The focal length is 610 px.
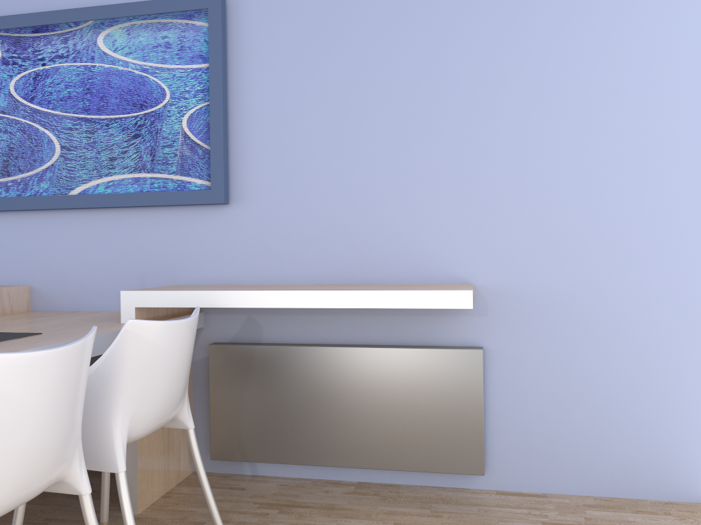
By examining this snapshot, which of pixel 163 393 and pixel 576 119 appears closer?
pixel 163 393

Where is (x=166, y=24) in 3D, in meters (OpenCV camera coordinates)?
(-0.81, -1.04, 2.65)

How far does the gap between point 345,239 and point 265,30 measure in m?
0.98

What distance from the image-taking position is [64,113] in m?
2.76

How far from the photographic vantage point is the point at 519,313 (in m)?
2.44

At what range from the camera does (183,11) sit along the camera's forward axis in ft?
8.64

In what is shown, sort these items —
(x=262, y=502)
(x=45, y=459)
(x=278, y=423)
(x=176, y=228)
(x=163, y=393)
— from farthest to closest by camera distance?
(x=176, y=228)
(x=278, y=423)
(x=262, y=502)
(x=163, y=393)
(x=45, y=459)

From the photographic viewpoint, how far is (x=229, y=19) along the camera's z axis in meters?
2.67

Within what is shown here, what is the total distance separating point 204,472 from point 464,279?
123 cm

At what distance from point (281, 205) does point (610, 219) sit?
4.39 feet

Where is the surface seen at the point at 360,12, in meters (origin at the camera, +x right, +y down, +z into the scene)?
(0.04, -1.05, 2.55)

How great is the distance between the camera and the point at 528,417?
7.99ft

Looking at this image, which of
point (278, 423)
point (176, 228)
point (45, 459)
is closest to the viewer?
point (45, 459)

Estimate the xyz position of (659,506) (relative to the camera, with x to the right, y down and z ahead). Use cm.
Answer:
(116, 92, 228)

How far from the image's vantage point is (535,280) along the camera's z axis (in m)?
2.42

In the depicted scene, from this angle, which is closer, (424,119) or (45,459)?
(45,459)

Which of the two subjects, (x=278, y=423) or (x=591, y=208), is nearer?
(x=591, y=208)

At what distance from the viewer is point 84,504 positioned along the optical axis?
1530 mm

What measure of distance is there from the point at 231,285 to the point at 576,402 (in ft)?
4.90

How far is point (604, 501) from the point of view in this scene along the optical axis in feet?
7.68

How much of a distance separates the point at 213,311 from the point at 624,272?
172 centimetres

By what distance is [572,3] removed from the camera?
2.38 metres

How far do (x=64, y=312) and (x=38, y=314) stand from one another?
103 millimetres
